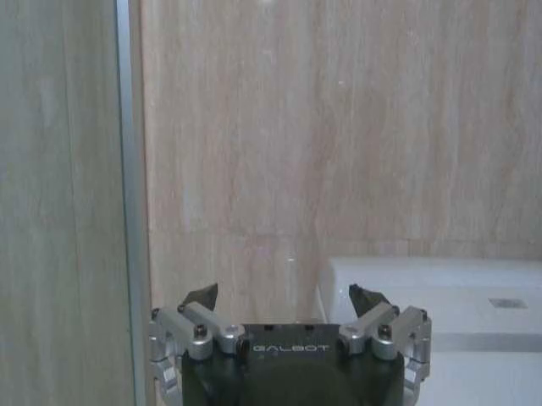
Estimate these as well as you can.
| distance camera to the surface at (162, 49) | 54.7 cm |
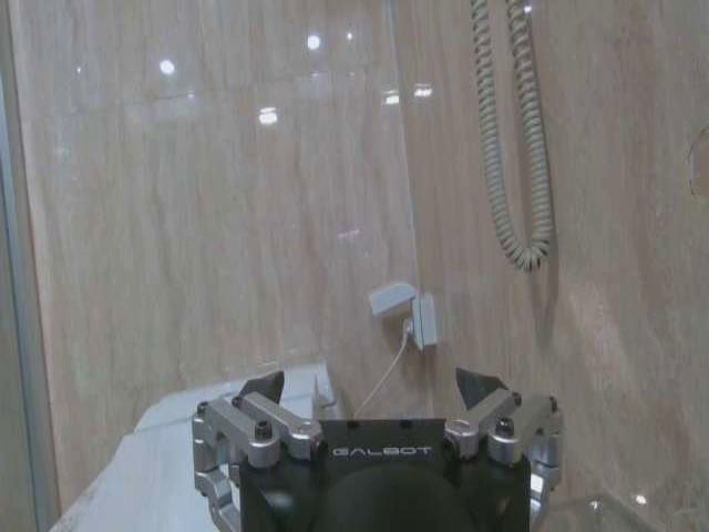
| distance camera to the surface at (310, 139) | 101.8 cm |
